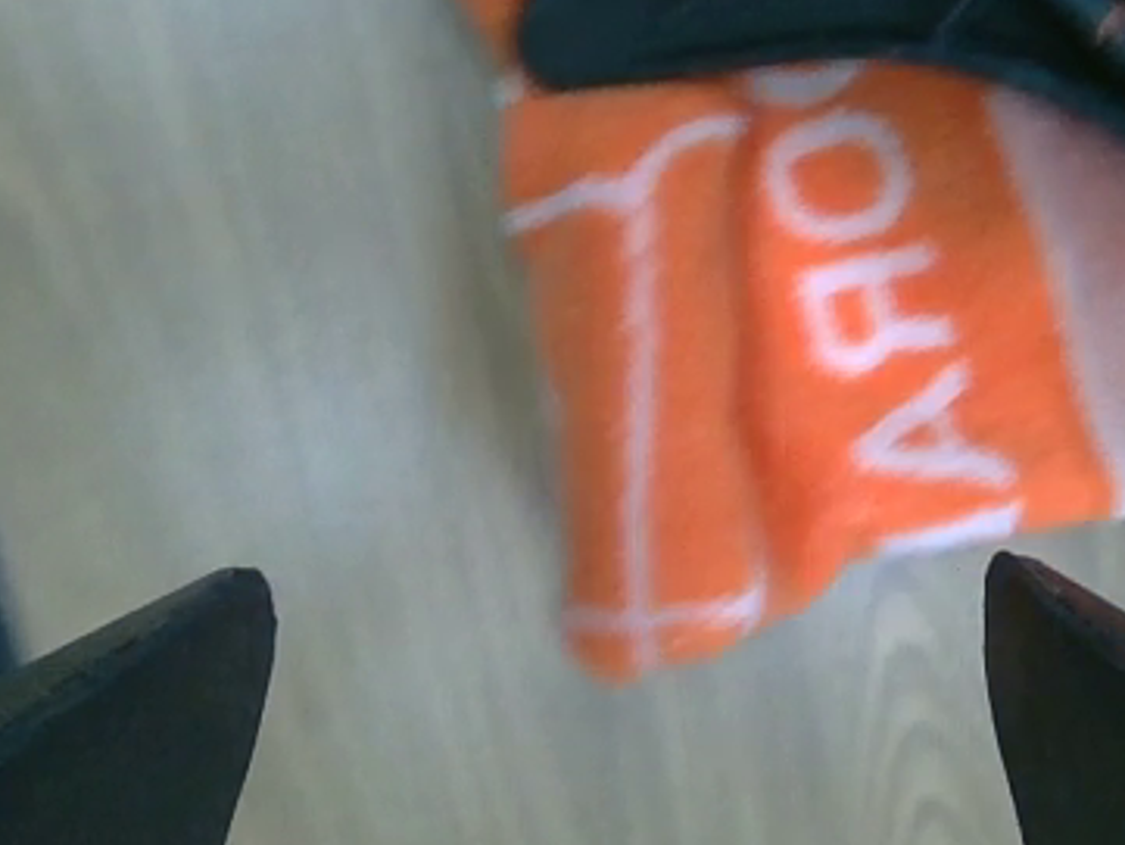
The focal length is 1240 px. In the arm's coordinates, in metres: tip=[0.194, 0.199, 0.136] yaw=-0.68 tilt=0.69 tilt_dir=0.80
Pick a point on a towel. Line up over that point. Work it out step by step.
Towel: at (864, 310)
Spot straight below the gripper: (607, 455)
Gap right in the picture: about 0.050 m
Gap up in the picture: about 0.025 m
Picture right, in the arm's axes = (cos(yaw), sin(yaw)) = (cos(-0.68), sin(-0.68)) = (0.778, -0.629)
Picture up, in the arm's axes = (-sin(yaw), cos(yaw)) = (0.629, 0.778)
Move = gap right * picture right + gap up * picture up = 0.050 * (0.778, -0.629) + 0.025 * (0.629, 0.778) = (0.055, -0.012) m
Target = tip + move = (0.194, 0.199) + (0.055, -0.012) = (0.249, 0.187) m
Length of the move = sqrt(0.055^2 + (-0.012)^2) = 0.056 m
Lined up before the move (within 0.02 m)? 0.056 >= 0.02, so no
